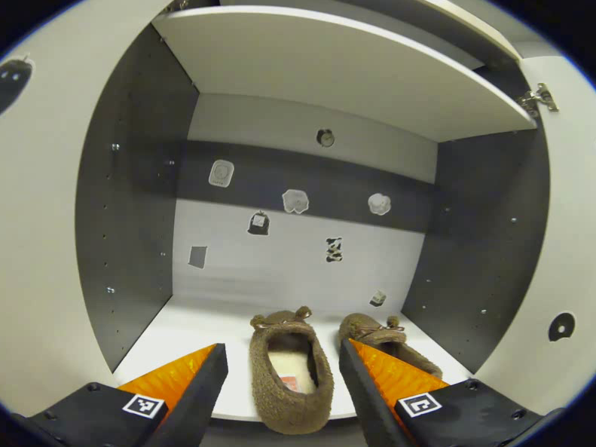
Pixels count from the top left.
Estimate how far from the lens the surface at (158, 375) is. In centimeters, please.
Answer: 8.3 cm.
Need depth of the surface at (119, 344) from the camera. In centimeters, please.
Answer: 19.3 cm.
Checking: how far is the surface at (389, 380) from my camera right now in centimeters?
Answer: 8.8 cm.
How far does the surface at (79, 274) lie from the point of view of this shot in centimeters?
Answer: 13.4 cm.
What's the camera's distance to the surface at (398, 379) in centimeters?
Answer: 8.8 cm.
